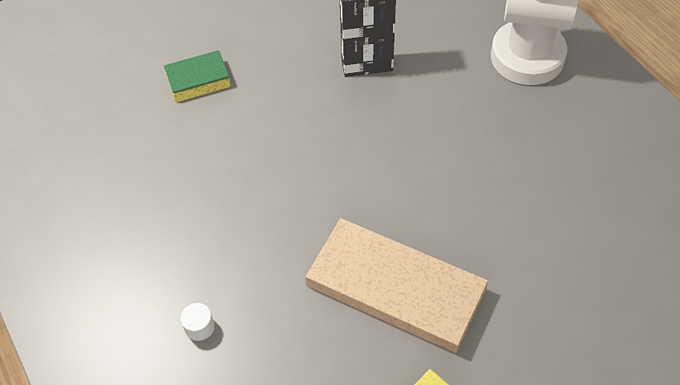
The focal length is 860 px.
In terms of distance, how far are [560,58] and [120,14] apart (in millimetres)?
767

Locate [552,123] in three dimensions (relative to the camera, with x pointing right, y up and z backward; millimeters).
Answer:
(340, 111, -1365)

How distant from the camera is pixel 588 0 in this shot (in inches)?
109.10

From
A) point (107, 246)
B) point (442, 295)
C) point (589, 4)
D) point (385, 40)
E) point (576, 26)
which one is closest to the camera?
point (442, 295)

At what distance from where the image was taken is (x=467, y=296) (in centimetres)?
117.0

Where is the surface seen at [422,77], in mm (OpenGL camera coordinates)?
(137, 192, -1424)

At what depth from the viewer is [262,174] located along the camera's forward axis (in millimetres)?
1323

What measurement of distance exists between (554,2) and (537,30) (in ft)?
0.222

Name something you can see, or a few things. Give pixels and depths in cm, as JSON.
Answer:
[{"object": "box", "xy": [397, 284], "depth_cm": 118.3}, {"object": "sponge", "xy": [197, 75], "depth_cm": 139.9}, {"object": "cylinder", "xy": [197, 322], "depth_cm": 115.2}]

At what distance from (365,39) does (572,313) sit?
528 mm

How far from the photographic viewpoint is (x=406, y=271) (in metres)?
1.193

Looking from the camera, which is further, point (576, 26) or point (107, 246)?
point (576, 26)

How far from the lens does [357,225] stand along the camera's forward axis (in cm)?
123.6

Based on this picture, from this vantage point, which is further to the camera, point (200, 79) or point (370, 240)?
point (200, 79)

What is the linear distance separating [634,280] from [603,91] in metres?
0.347

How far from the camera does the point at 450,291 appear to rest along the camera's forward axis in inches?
46.24

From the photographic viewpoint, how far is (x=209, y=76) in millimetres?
1397

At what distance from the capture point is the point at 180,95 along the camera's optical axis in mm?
1395
